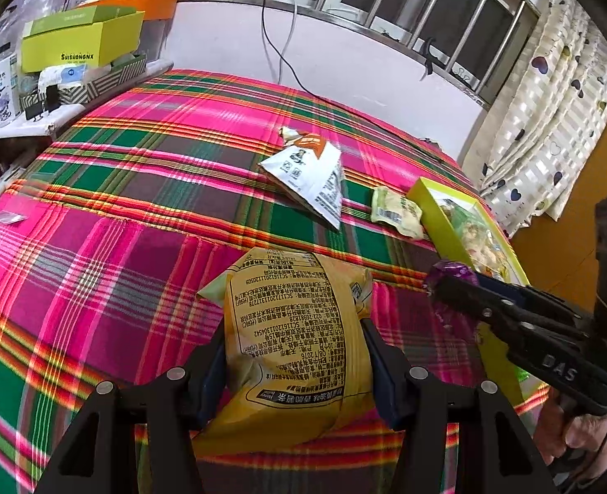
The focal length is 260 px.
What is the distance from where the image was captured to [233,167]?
0.769ft

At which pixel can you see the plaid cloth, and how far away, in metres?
[138, 212], 0.164 metres

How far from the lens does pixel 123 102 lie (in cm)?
26.9

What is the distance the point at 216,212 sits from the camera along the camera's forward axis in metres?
0.189

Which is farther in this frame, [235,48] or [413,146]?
[235,48]

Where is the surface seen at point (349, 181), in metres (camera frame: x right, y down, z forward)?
(0.053, -0.076, 0.286)

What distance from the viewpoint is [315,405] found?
70 mm

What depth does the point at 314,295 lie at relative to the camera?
0.088 meters

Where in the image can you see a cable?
(279,50)

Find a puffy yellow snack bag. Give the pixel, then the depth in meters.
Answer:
(291, 328), 0.079 meters

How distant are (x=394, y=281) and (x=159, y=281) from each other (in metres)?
0.179

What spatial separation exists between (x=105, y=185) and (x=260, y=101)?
0.303 m

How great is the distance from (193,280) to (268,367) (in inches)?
3.79

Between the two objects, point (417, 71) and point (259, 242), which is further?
point (417, 71)

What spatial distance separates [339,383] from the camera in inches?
2.93

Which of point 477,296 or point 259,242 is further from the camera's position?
point 259,242

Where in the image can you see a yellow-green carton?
(82,42)

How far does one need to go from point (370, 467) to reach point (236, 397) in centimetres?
10.6

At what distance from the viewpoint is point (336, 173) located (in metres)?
0.214

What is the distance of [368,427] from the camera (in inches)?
4.79

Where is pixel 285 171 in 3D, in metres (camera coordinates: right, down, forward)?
(-0.014, -0.058, 0.190)
